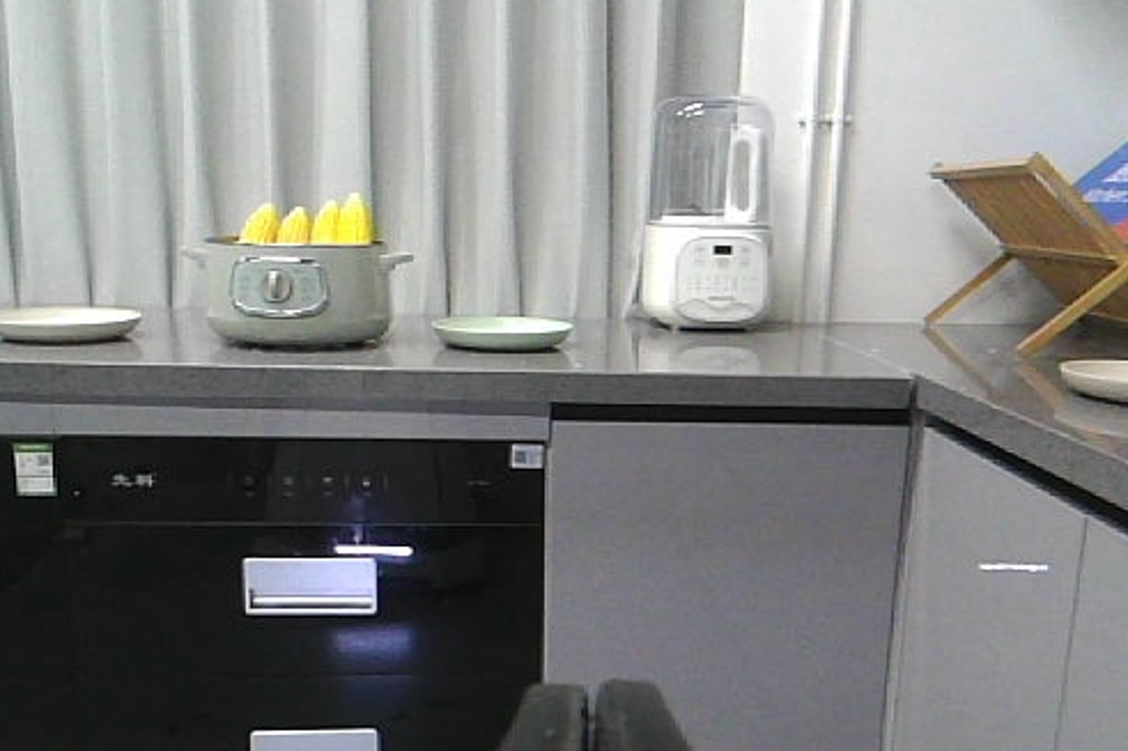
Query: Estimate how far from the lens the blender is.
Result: about 6 ft
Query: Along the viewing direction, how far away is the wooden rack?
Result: about 6 ft
